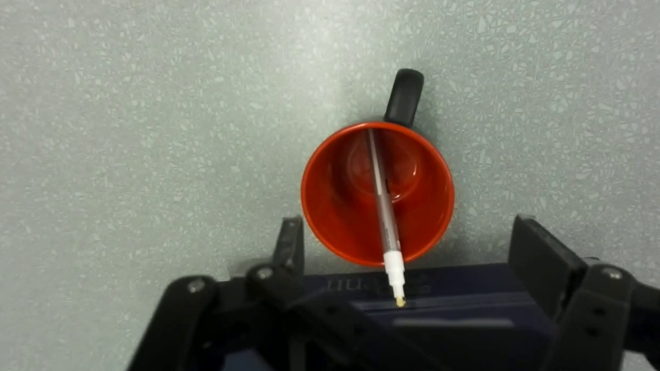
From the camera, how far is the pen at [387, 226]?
Maybe 24.1 cm.
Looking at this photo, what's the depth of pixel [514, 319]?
About 25.0 cm from the camera.
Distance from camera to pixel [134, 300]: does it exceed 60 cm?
No
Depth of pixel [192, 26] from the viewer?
It's about 30.1 cm away.
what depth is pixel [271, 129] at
About 31.5 cm from the camera.
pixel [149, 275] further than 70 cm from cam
No
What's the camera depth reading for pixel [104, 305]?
It's about 40.3 cm away.
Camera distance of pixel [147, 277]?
Maybe 38.2 cm.
